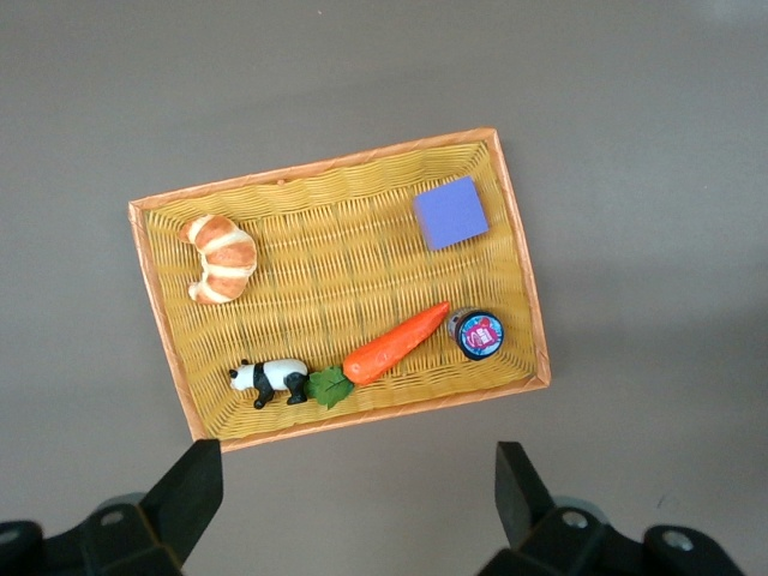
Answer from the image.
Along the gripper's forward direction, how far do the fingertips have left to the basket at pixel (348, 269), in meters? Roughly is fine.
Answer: 0.39 m
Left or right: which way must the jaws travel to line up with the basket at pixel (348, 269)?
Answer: left
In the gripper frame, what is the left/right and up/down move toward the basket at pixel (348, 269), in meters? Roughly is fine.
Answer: 0.04 m to the left, 0.06 m up
